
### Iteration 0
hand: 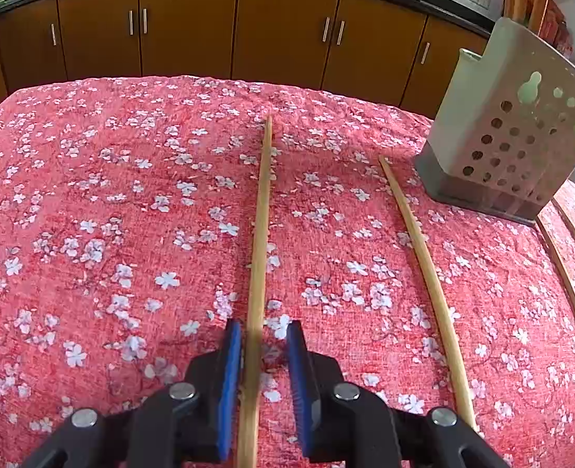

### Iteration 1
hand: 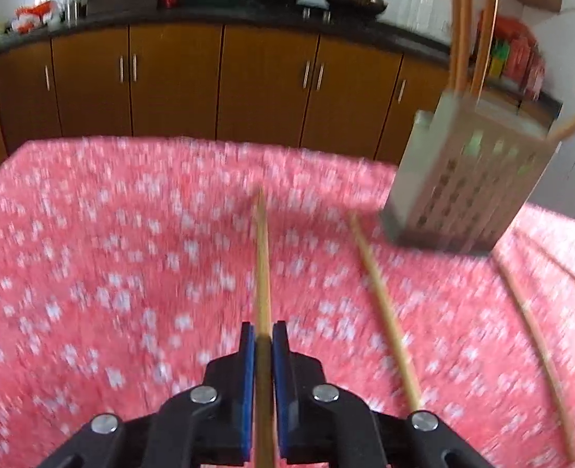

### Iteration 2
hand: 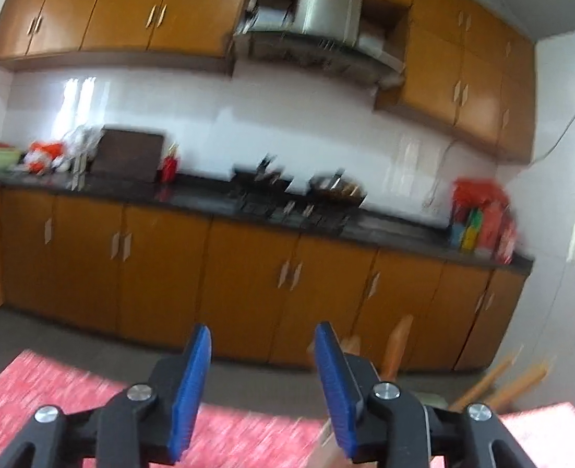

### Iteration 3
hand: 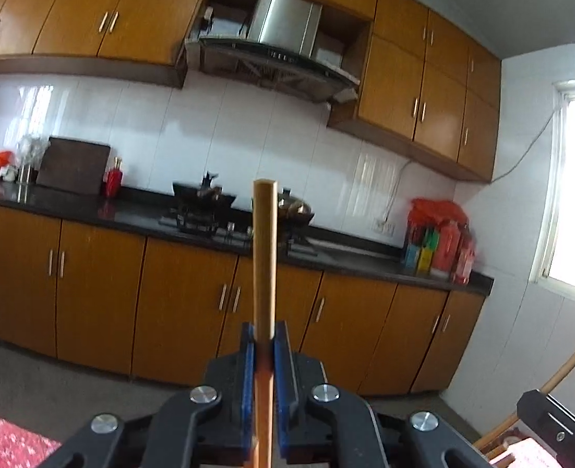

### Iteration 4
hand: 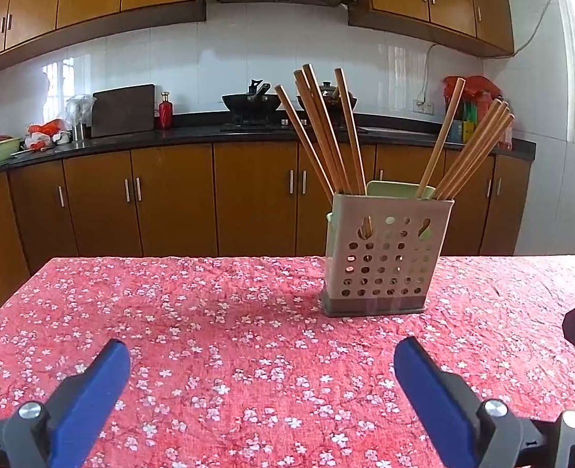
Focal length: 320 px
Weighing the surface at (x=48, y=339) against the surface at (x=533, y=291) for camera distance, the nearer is the surface at (x=48, y=339).
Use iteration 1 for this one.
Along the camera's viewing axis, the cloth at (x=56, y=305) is 167mm out.
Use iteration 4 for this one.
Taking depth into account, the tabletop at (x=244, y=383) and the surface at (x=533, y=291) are 479mm apart.
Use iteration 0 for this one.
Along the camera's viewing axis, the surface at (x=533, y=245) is 216mm out.
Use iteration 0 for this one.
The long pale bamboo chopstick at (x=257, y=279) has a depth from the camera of 146mm.
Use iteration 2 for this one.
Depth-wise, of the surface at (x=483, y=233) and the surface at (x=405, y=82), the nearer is the surface at (x=405, y=82).
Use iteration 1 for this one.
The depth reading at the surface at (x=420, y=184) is 241mm.
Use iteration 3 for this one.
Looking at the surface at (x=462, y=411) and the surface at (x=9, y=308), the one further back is the surface at (x=462, y=411).
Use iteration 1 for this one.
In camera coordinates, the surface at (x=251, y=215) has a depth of 274mm.
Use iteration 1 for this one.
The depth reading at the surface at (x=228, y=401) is 71mm.
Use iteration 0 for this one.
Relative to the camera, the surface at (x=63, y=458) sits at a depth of 44mm.
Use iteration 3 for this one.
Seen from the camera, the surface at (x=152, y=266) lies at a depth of 1196mm.
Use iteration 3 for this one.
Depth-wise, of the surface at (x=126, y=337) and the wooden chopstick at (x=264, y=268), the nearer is the wooden chopstick at (x=264, y=268).
